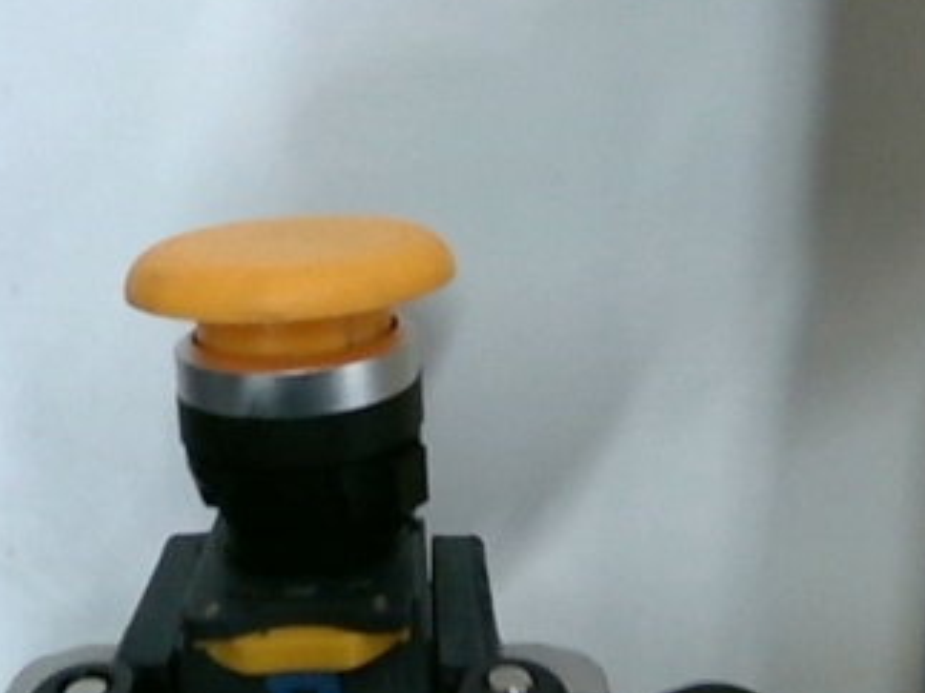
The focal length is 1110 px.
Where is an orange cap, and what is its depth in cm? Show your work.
Location: (290, 270)
Endpoints: (130, 302), (442, 285)
Apparent span = √((442 - 130)² + (302 - 285)²) = 312 px
True span ≈ 3.6 cm
Distance = focal length · true span / apparent span = 1110 · 3.6 / 312 = 12.8 cm
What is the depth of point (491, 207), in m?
0.185
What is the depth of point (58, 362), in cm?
18.9
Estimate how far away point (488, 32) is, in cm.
18.1
